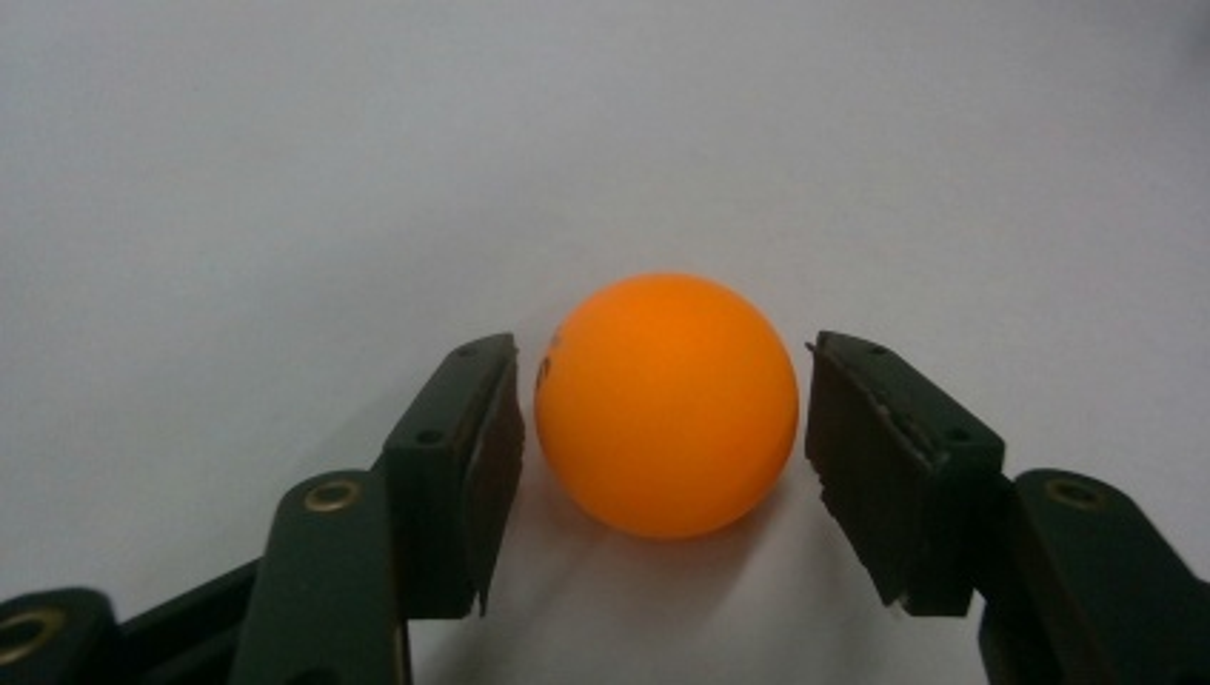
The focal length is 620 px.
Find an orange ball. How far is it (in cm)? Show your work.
Position in the image: (663, 401)
Opposite edges: (666, 275), (666, 538)
Apparent span = 538 - 275 = 263 px
True span ~ 3.8 cm
Distance from the camera = focal length * true span / apparent span = 620 * 3.8 / 263 = 9.0 cm
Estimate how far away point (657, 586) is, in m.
0.102
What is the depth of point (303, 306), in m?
0.126
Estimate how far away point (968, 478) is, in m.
0.065
